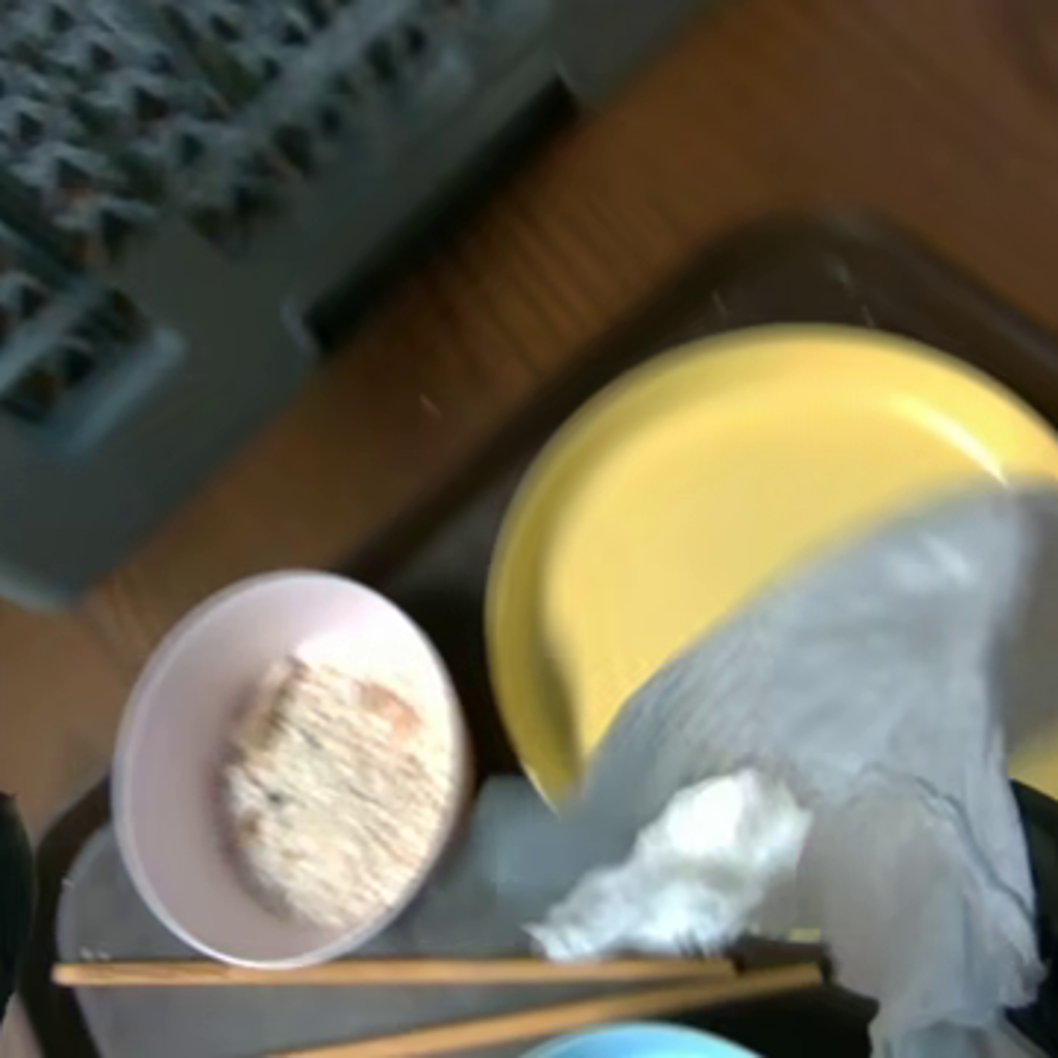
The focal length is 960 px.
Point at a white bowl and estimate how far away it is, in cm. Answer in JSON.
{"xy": [277, 612], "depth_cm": 32.5}
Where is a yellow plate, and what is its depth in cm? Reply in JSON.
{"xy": [789, 430], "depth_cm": 31.7}
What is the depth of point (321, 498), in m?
0.381
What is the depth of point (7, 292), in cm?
45.3
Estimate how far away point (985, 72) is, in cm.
34.8
